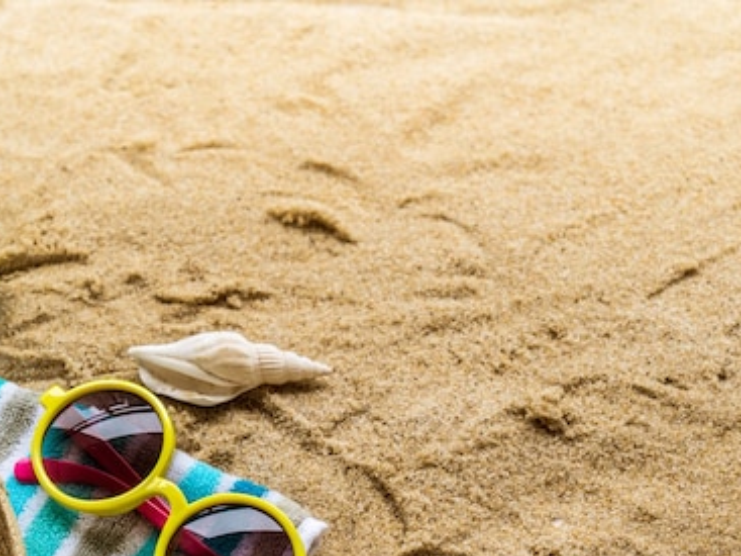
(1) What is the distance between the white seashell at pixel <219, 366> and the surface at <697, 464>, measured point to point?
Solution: 20.0 cm.
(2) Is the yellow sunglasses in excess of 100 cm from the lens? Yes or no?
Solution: No.
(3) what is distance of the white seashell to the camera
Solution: 71.8 cm.
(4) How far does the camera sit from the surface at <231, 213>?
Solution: 81.2 cm.
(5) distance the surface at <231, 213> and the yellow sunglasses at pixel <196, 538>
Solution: 21.6 cm.
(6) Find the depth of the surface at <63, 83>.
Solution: 91.1 cm.
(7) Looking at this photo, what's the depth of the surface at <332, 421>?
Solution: 71.2 cm.
